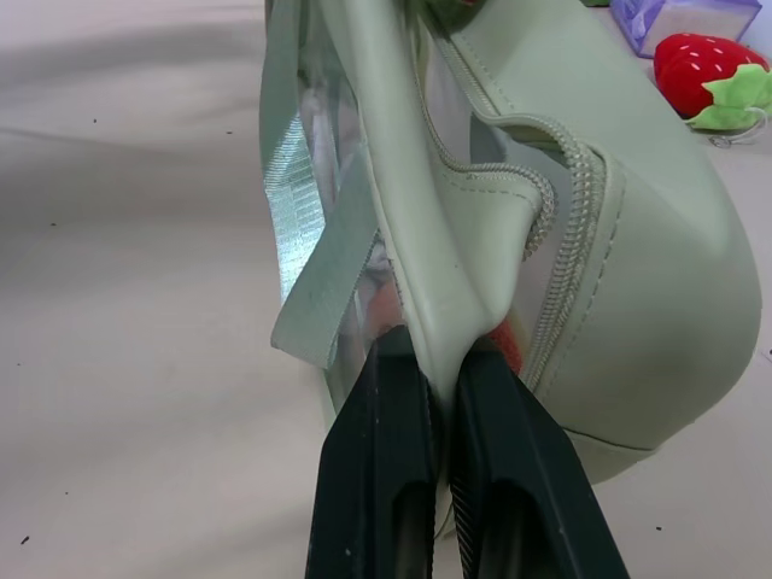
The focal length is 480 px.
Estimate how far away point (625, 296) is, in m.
0.09
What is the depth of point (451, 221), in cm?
9.2
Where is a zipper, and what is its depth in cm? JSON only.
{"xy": [588, 171], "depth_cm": 8.1}
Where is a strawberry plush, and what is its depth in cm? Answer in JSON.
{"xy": [714, 79], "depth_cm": 39.7}
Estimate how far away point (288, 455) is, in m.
0.20
